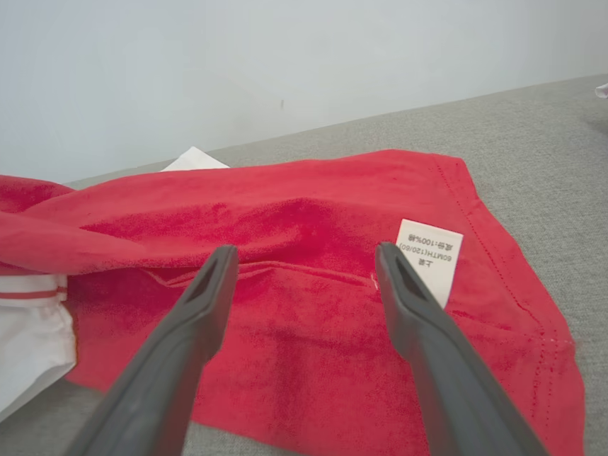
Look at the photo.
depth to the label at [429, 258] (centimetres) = 14
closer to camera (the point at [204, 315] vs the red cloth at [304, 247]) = point at [204, 315]
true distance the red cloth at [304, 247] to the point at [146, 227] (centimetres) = 10
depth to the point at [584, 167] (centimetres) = 22
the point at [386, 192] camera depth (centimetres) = 22
